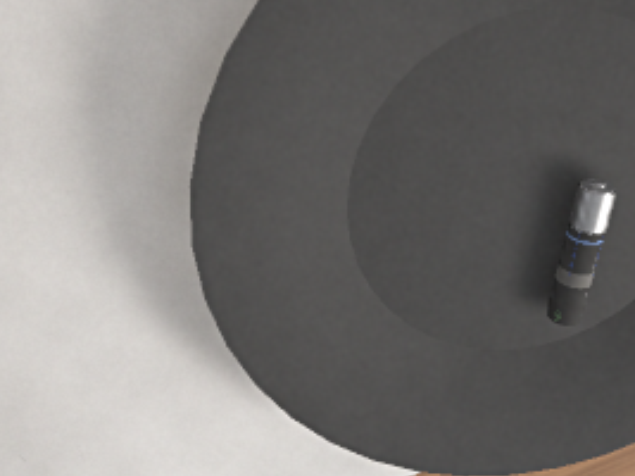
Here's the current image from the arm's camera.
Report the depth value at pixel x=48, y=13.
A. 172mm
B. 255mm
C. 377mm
A

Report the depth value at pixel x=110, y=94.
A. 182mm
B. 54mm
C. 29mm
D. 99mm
A

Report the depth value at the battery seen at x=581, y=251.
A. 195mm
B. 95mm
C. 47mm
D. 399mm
A

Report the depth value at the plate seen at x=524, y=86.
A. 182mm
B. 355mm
A

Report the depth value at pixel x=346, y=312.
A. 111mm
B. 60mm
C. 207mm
C

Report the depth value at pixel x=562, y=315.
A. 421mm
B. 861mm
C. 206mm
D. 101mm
C

